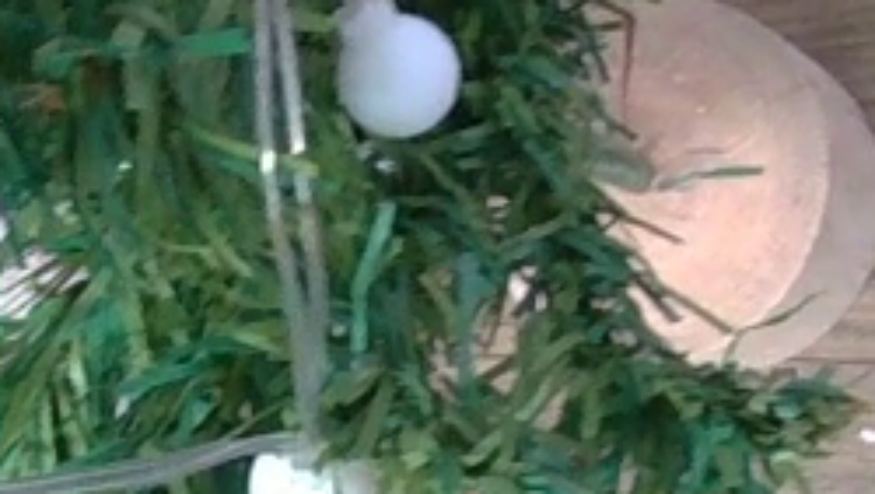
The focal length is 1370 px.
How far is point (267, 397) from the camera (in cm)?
17.2
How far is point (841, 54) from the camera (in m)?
0.371
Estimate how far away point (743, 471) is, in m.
0.156
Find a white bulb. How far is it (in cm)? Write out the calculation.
Pixel: (397, 54)
Edges: (400, 12), (400, 138)
Size in pixels = 138 - 12 = 126 px
Real size ≈ 1.6 cm
Depth = focal length * real size / size in pixels = 1370 * 1.6 / 126 = 17.4 cm
